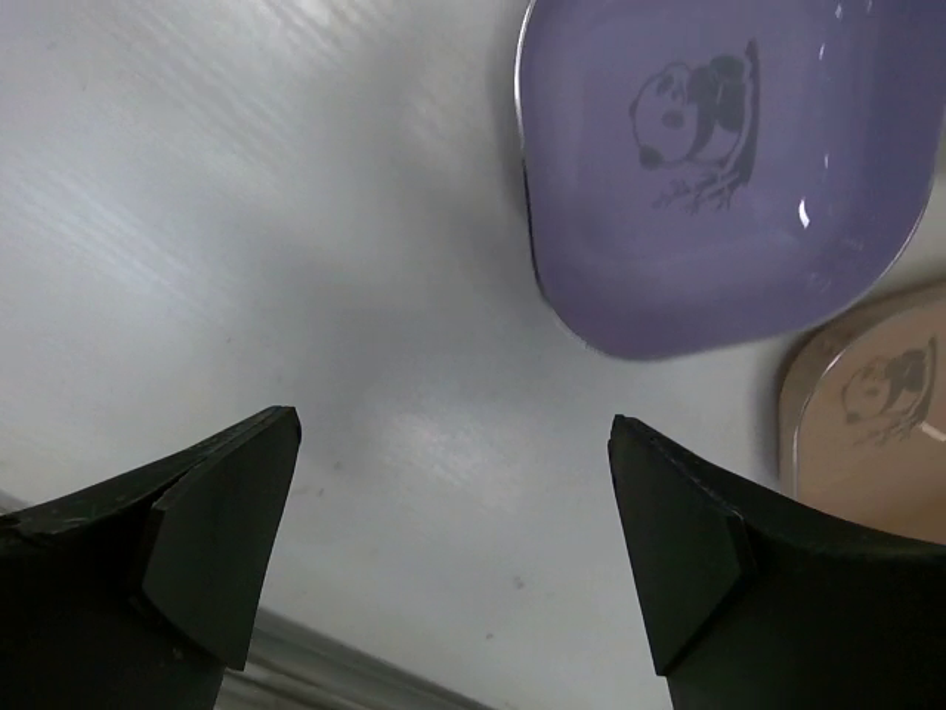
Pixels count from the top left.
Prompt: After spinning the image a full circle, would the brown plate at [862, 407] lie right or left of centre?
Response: right

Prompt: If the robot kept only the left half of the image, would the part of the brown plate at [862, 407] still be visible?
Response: no

